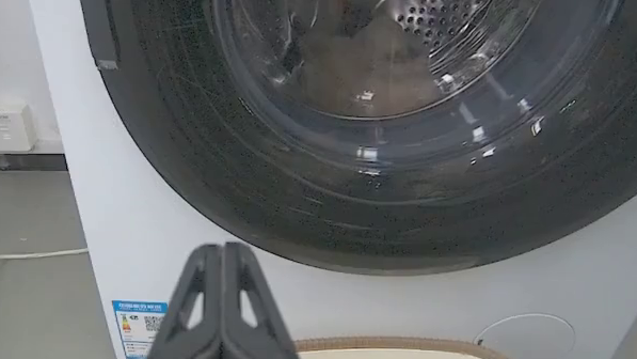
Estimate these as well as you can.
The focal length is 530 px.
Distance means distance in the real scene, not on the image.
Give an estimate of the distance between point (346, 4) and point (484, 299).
13.7 inches

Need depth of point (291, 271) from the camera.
22.4 inches

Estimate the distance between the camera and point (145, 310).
23.3 inches

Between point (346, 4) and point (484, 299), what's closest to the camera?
point (346, 4)

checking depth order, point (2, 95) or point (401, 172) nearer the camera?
point (401, 172)

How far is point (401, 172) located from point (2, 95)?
36.5 inches

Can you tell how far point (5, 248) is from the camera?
34.5 inches

